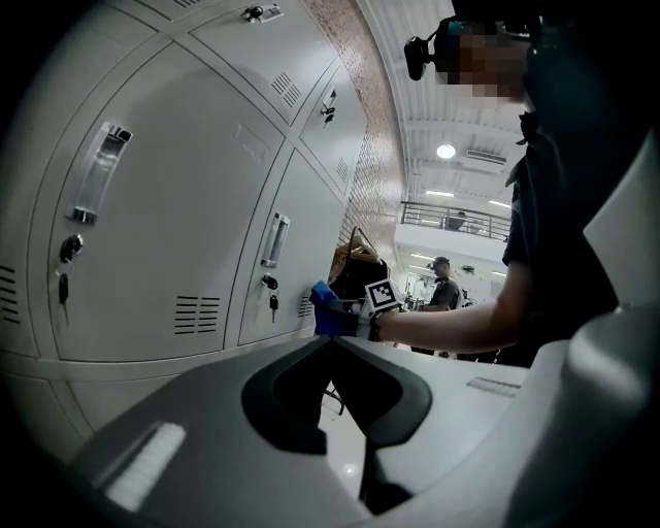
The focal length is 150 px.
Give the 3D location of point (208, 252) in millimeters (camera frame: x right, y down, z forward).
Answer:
(-173, -15, 190)

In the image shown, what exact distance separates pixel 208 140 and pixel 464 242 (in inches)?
213.19

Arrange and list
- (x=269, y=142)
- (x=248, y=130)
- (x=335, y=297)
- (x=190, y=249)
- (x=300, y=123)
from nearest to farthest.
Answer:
(x=190, y=249) → (x=248, y=130) → (x=269, y=142) → (x=300, y=123) → (x=335, y=297)

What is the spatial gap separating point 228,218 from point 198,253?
6.7 centimetres

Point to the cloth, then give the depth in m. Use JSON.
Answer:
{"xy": [326, 325], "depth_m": 0.397}

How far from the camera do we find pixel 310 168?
13.34 inches

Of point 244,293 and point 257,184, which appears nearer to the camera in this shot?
point 257,184

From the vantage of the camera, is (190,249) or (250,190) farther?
(250,190)

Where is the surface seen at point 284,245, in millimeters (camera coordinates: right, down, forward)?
(-97, -35, 320)

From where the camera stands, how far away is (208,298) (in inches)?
7.83

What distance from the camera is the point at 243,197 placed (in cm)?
22.0

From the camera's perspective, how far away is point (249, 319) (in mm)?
272

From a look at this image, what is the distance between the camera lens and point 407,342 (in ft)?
1.032

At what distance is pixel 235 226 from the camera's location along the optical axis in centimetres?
21.9

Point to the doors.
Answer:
[176,237]

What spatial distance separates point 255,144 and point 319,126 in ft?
0.711

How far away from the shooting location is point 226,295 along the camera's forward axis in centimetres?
22.5

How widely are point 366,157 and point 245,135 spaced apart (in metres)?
2.120

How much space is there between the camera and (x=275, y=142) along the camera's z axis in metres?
0.239
